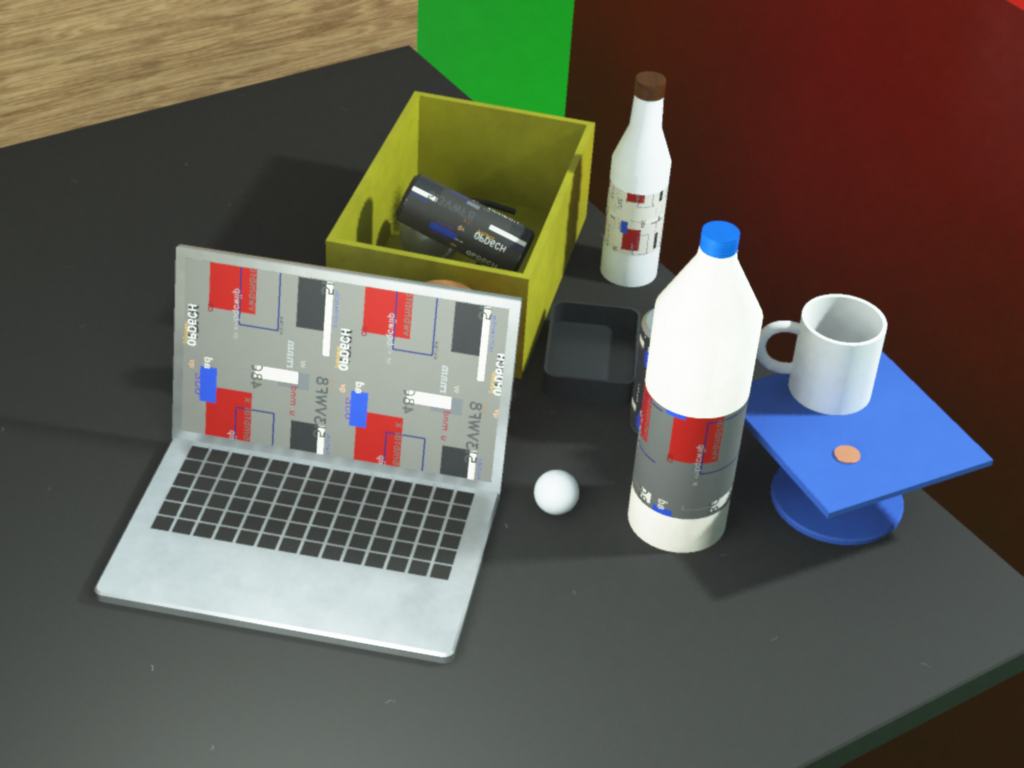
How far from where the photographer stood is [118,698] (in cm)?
141.5

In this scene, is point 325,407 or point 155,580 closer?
point 155,580

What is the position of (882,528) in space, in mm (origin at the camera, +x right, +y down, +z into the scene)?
(332, 129, 1605)

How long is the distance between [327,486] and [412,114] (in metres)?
0.500

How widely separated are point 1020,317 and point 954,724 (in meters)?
0.575

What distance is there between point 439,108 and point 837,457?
0.643 m

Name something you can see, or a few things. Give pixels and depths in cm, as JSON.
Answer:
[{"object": "mug", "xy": [828, 362], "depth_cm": 155.9}, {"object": "laptop", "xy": [324, 455], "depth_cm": 162.3}]

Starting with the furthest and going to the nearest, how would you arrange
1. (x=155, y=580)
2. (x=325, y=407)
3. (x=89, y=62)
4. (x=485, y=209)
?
(x=89, y=62), (x=485, y=209), (x=325, y=407), (x=155, y=580)

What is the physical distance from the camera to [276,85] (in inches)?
85.43

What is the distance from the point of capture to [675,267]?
7.851ft

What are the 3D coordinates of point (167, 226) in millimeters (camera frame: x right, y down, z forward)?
(-370, -169, 1925)

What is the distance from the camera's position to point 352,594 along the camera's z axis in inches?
59.08

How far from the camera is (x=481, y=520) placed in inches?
62.16

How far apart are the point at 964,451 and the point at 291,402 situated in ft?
1.953

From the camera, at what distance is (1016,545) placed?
1981 mm

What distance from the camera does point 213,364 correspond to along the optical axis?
1604mm

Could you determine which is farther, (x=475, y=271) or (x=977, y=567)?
(x=475, y=271)

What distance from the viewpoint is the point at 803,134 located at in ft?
6.816
